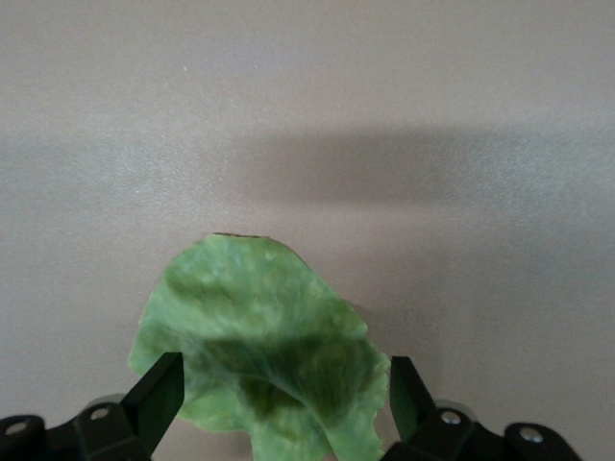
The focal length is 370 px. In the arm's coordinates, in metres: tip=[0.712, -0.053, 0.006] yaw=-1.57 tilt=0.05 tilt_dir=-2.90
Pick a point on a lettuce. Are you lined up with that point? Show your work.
Lettuce: pixel (261, 351)
Where the gripper would land: (287, 375)
Offset right in the image ~ -0.010 m
Offset up in the image ~ 0.014 m
Image right, in the arm's axes = (cos(yaw), sin(yaw)) = (cos(-1.57), sin(-1.57)) = (0.001, -1.000)
Image up, in the arm's axes = (-sin(yaw), cos(yaw)) = (1.000, 0.001)
Move = offset right * image right + offset up * image up = -0.010 * (0.001, -1.000) + 0.014 * (1.000, 0.001) = (0.014, 0.010) m
Target = tip + move = (0.712, -0.053) + (0.014, 0.010) = (0.726, -0.043) m
Distance to move = sqrt(0.014**2 + 0.010**2) = 0.017 m
Lined up (within 0.02 m)? 0.017 < 0.02, so yes
